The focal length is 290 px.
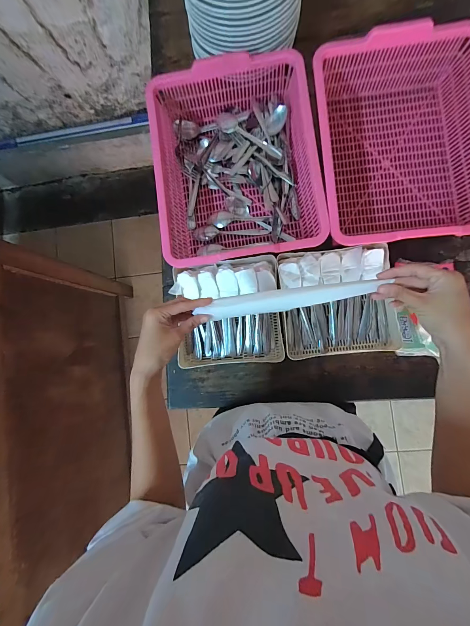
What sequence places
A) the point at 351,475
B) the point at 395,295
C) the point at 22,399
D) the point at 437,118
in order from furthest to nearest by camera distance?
the point at 22,399 > the point at 437,118 > the point at 395,295 > the point at 351,475

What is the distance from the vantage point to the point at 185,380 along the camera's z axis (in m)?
0.630

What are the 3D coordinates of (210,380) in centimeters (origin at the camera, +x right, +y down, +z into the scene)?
(-5.5, 14.9, 62.7)

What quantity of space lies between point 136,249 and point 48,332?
834 mm

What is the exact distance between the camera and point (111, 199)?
155.6 cm

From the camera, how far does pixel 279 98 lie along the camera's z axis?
617 mm

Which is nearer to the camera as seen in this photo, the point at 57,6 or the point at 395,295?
the point at 395,295

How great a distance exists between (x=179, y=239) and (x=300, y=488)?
0.501 meters

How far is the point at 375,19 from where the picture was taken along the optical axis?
2.138ft

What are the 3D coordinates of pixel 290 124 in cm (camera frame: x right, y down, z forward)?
(11.9, -40.4, 61.2)

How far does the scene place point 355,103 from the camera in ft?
1.999

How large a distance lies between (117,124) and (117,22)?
1.461ft

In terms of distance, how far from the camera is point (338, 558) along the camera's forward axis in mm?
192

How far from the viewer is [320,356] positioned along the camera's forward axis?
60.0 centimetres

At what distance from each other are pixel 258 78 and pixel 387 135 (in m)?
0.303

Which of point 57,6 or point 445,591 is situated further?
point 57,6

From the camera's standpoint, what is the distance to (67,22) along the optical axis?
900 mm

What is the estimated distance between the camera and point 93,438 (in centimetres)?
93.0

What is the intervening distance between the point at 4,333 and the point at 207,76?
71.9 centimetres

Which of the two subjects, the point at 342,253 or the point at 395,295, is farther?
the point at 342,253

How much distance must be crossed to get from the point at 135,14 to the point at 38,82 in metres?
0.510

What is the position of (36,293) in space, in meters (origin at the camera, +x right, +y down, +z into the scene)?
(-0.510, -0.050, 0.721)

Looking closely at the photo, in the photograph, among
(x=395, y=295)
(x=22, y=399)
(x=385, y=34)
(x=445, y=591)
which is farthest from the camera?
(x=22, y=399)
